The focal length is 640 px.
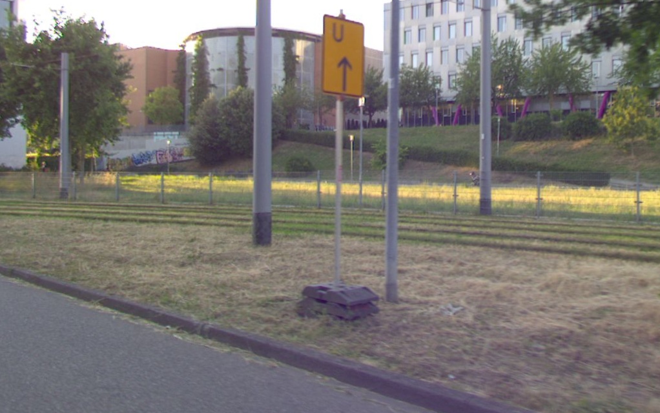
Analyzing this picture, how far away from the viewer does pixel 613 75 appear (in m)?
64.1

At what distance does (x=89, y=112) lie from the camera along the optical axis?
3599 cm

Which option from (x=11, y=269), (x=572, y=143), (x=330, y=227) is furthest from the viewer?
(x=572, y=143)

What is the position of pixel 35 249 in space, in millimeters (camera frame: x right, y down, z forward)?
(-5109, 703, 11821)

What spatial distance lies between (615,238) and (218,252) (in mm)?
7170

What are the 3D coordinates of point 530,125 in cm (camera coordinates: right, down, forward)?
(1975, -768, 6145)

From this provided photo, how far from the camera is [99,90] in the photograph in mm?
35370

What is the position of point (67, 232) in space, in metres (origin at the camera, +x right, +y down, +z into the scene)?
(-5.81, 0.54, 15.00)

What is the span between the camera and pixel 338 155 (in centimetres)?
7479

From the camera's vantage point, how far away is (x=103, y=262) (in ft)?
33.3

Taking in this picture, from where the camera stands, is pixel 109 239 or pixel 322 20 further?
pixel 109 239

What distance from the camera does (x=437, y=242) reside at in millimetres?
11537

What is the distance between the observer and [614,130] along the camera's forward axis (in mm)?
52143

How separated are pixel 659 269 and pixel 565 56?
65.3 m

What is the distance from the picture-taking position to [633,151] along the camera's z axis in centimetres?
5248

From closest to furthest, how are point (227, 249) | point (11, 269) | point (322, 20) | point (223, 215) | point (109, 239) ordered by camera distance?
point (322, 20) < point (11, 269) < point (227, 249) < point (109, 239) < point (223, 215)

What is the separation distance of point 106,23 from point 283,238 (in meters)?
35.6

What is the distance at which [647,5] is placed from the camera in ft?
16.8

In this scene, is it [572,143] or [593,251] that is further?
[572,143]

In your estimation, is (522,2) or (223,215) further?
(223,215)

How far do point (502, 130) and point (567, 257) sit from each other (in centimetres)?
5733

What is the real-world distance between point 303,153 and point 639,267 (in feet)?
237

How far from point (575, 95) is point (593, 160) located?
20.2 meters
